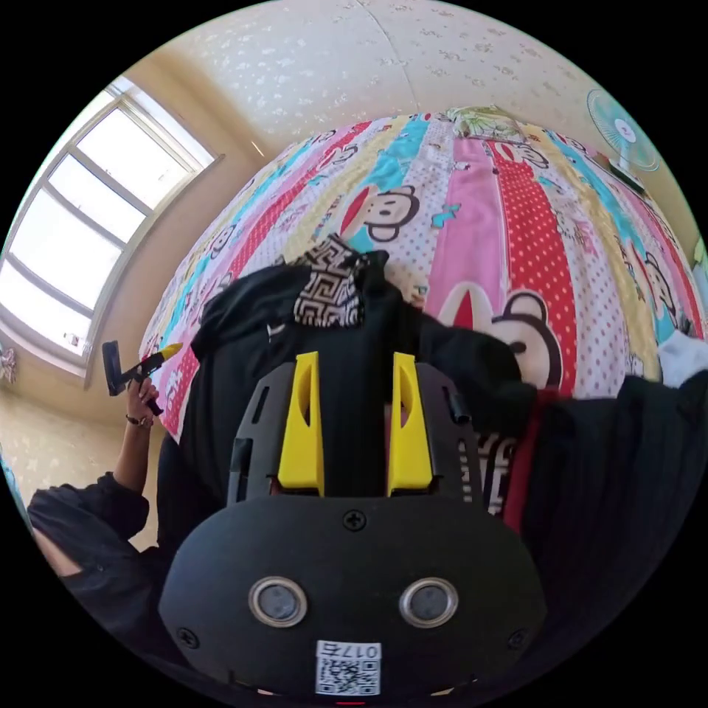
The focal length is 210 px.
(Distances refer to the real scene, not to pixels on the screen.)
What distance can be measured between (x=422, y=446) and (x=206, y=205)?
1.78 meters

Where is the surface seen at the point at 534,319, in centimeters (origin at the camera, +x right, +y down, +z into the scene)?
(20.0, -4.9, 17.8)

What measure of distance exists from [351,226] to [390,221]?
2.88 inches

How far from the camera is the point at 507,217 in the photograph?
22.0cm

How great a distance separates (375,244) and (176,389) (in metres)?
0.55

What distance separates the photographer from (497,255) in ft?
0.71

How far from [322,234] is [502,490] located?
470 mm

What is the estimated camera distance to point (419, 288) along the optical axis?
0.836 ft

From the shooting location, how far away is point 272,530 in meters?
0.04

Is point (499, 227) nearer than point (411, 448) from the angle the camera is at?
No

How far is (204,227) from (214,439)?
1529mm

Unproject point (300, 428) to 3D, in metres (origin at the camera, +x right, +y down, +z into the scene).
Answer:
(-0.021, 0.025, 0.075)

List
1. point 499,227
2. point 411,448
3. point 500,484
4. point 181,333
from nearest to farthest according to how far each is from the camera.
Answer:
1. point 411,448
2. point 500,484
3. point 499,227
4. point 181,333

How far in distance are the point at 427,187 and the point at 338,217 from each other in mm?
190

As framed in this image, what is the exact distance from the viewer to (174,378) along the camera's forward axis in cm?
42.4

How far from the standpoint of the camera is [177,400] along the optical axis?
1.269 ft

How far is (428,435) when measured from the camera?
0.07m

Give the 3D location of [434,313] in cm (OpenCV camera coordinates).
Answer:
(9.5, -6.0, 23.6)

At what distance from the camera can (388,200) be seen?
32.7cm

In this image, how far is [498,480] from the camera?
0.478 feet

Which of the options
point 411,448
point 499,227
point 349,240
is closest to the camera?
point 411,448

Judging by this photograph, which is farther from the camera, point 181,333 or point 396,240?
point 181,333

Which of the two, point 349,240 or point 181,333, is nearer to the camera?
point 349,240
